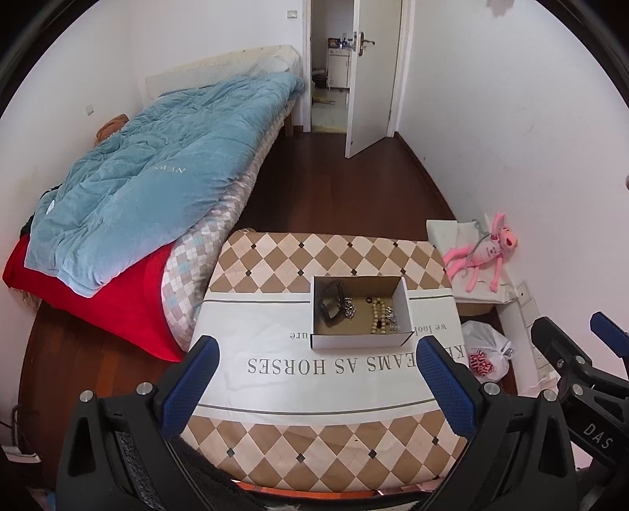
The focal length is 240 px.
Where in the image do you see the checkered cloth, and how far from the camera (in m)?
[275,260], 0.568 m

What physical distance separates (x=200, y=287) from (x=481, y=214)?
4.067ft

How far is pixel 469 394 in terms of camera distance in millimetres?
64

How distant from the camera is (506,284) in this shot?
0.79 meters

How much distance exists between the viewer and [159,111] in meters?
1.26

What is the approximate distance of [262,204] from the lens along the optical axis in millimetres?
1420

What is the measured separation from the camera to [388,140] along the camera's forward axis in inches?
83.92

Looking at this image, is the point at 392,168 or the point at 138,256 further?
the point at 392,168

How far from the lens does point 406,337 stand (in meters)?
0.40

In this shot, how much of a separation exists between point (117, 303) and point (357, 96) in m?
1.81

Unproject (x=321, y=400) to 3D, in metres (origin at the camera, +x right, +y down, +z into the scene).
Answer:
(0.009, 0.232, 0.375)

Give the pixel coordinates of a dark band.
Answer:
[332,309]

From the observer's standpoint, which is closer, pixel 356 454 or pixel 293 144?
pixel 356 454

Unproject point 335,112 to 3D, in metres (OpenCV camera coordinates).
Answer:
(0.250, -2.030, 2.696)

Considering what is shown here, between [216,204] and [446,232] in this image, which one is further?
[446,232]

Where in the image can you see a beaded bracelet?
(378, 315)

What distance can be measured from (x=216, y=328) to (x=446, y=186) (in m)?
1.50

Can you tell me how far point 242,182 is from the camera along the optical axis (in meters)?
0.79

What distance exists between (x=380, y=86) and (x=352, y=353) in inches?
82.21

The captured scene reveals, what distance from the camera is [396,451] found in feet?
1.02
